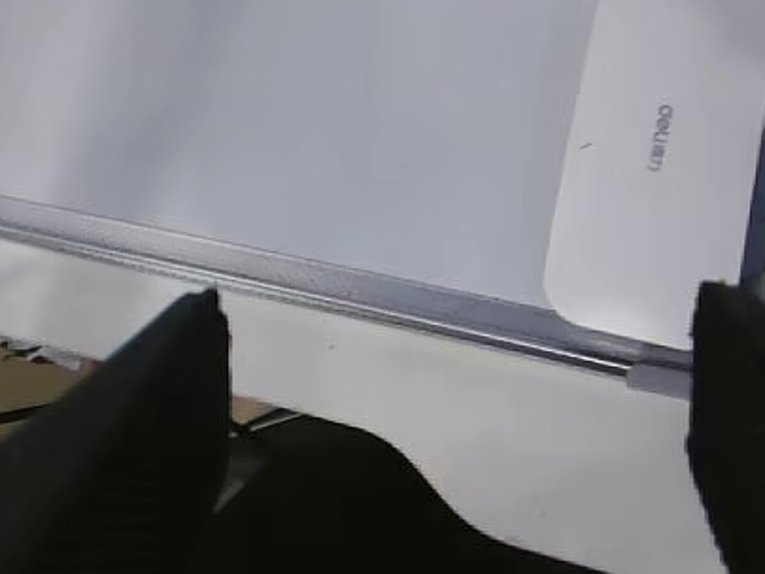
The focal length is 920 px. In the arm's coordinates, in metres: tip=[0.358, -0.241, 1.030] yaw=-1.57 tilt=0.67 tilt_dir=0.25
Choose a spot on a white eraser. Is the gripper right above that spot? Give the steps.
White eraser: pixel (650, 223)
Spot straight below the gripper: (562, 349)
Error right in the image ≈ 0.032 m
Error up in the image ≈ 0.040 m
Image right, in the arm's axes = (cos(yaw), sin(yaw)) = (cos(-1.57), sin(-1.57)) = (0.001, -1.000)
Image up, in the arm's axes = (-sin(yaw), cos(yaw)) = (1.000, 0.001)
Move = error right × image right + error up × image up = 0.032 × (0.001, -1.000) + 0.040 × (1.000, 0.001) = (0.040, -0.032) m
Goal = tip + move = (0.358, -0.241) + (0.040, -0.032) = (0.398, -0.273) m
Length of the move = √(0.040² + (-0.032)²) = 0.051 m
Lined up (within 0.02 m)? 0.051 ≥ 0.02, so no
